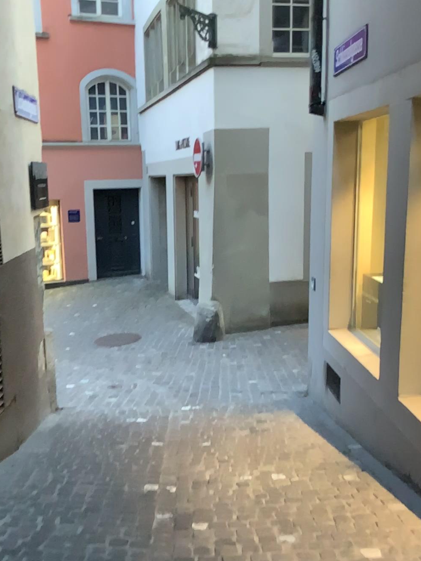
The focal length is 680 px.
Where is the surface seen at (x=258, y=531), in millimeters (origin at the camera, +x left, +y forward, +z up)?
(-234, 3285, -1223)

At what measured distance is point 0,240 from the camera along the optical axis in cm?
452

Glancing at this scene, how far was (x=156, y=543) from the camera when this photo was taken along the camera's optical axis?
314 cm

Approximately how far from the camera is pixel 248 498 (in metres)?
3.75

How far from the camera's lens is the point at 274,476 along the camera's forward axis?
4.12 metres

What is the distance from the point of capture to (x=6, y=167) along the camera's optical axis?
4.65 metres

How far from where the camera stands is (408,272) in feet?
13.4

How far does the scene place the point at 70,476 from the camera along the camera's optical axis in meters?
4.09

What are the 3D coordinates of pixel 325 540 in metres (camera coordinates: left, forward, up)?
(-0.54, 3.15, -1.21)

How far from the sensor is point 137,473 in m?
4.23

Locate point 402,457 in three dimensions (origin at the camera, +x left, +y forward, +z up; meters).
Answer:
(-1.13, 4.04, -1.05)

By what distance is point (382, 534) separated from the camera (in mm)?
3200
